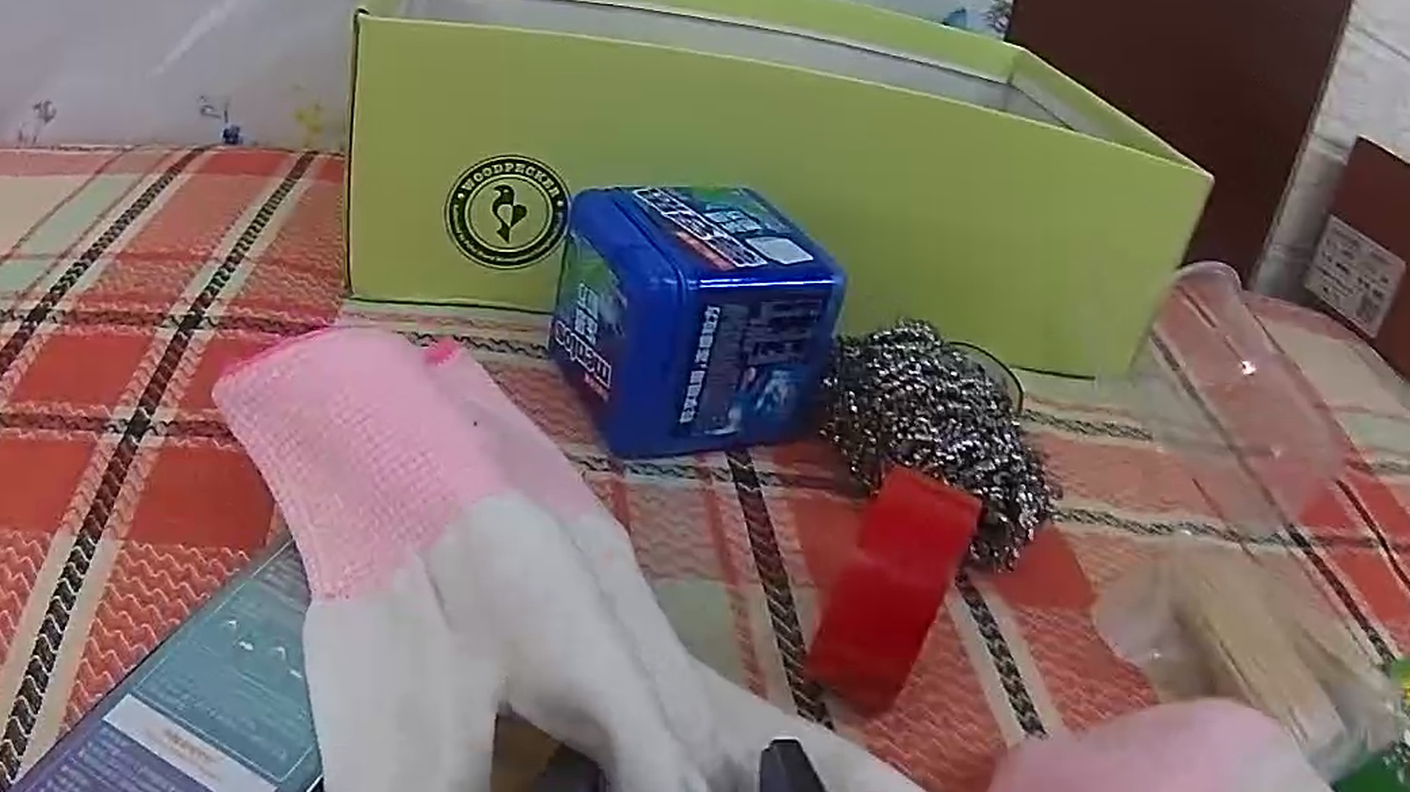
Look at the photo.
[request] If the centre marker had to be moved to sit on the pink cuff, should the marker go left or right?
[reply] left
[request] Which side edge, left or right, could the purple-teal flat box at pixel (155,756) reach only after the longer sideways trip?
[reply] right
